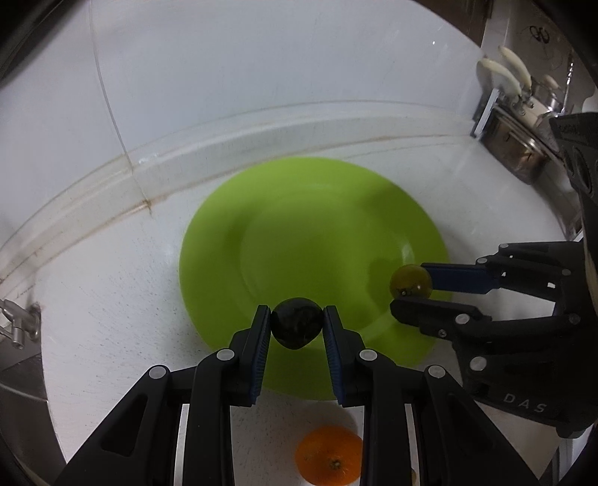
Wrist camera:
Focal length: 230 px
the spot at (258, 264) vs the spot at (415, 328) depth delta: 1.3 in
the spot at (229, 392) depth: 2.4 in
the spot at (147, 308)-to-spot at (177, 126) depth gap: 1.2 in
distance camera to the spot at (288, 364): 4.9 in
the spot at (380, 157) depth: 11.0 in
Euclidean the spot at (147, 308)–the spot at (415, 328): 8.0 in
